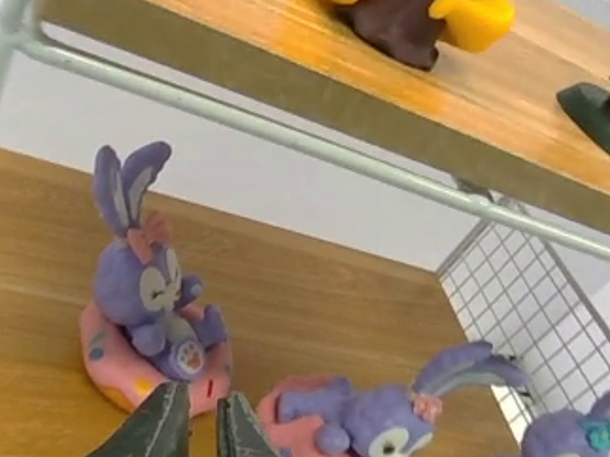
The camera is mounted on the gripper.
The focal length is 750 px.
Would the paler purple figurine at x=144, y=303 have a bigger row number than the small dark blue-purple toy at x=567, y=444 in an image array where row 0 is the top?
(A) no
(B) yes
A
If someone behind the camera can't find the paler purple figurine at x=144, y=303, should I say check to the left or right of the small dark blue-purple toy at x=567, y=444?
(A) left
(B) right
A
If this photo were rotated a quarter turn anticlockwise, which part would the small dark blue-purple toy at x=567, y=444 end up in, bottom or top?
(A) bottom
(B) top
B
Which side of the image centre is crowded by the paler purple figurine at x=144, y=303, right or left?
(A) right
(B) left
B
